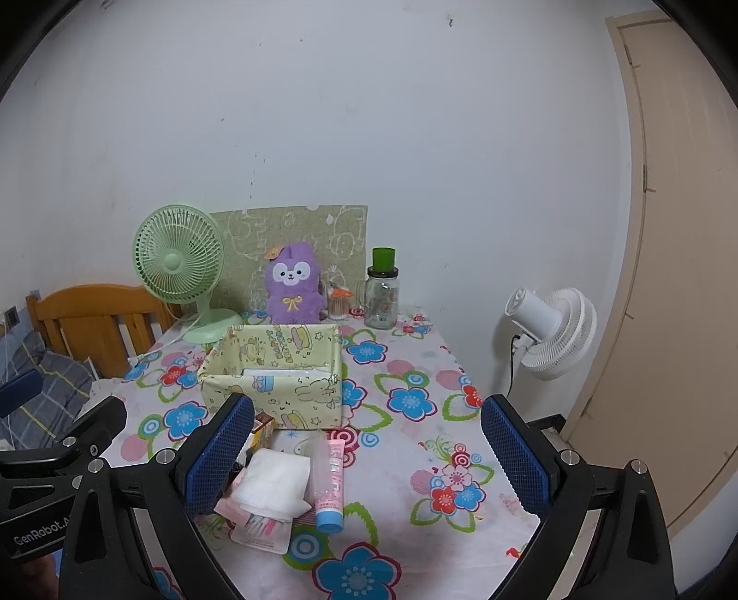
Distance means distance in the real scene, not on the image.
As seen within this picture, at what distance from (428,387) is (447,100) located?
0.733 m

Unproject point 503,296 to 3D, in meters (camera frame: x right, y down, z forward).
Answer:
(0.448, -0.064, 0.855)

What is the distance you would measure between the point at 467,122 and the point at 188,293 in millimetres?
830

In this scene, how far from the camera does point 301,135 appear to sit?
1.970 feet

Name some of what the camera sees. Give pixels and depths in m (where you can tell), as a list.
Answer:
- yellow cartoon-print fabric box [277,388]: 0.340 m
- door [683,277]
- white folded cloth [272,480]: 0.261 m
- white floor fan [551,333]: 0.683 m
- flowered table [415,416]: 0.420 m
- blue cap [330,523]: 0.230 m

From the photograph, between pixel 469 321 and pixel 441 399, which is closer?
pixel 441 399

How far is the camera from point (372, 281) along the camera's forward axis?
0.654 m

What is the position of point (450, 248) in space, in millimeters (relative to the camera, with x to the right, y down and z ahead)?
(239, -194, 771)

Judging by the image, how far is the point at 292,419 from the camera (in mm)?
368

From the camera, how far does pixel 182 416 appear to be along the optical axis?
37.6 centimetres

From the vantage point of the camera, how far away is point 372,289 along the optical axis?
2.168ft

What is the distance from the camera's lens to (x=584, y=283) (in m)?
0.876

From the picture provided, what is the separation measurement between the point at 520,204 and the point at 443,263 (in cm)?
32.1

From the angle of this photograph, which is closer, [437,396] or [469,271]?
[437,396]

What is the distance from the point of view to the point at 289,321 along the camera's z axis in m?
0.648

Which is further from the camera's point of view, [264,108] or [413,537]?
[264,108]

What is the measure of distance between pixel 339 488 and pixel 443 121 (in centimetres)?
83.3

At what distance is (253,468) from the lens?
0.275 m
